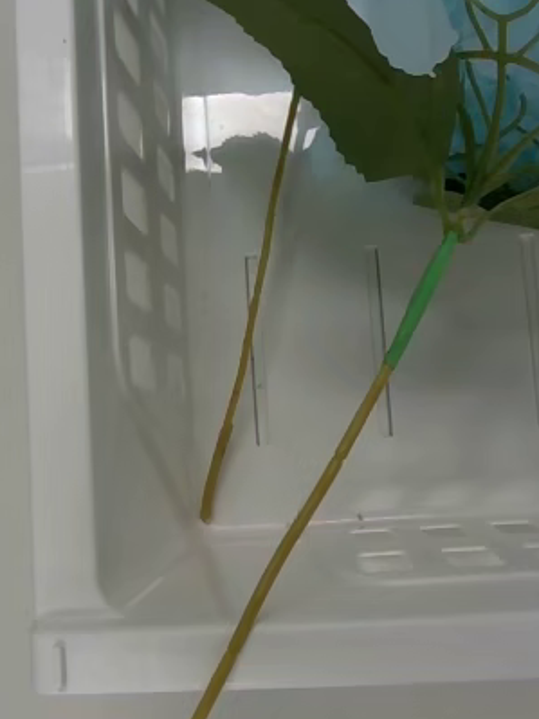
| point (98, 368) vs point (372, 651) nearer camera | point (372, 651) |
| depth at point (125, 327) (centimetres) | 20.7 |
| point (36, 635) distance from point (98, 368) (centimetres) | 6.7 |
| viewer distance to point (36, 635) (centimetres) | 16.0 |
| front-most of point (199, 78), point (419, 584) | point (419, 584) |
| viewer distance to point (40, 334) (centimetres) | 17.9 |
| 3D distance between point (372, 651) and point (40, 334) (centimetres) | 11.1 |
